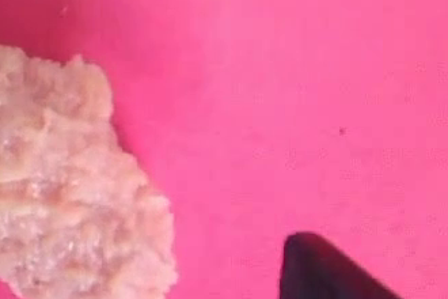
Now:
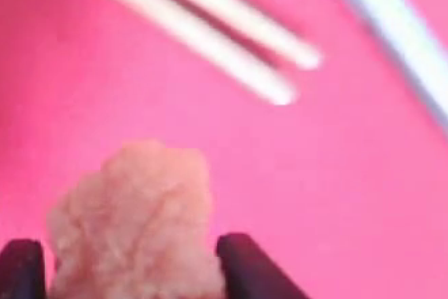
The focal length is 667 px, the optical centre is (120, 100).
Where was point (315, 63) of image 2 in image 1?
out of view
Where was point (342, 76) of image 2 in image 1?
out of view
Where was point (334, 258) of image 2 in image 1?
[400, 83]
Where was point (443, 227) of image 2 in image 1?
out of view
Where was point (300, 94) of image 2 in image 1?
out of view
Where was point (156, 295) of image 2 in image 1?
moved
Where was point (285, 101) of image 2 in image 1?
out of view
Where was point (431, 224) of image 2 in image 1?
out of view
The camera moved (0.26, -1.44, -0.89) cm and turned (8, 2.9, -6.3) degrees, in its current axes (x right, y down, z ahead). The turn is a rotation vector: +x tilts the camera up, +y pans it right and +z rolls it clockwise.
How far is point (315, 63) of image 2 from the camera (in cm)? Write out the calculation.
Match in image 1: out of view, so can't triangulate
Depth by eye ≈ 15.5 cm
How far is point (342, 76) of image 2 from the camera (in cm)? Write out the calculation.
Match in image 1: out of view, so can't triangulate
Depth by eye ≈ 15.8 cm
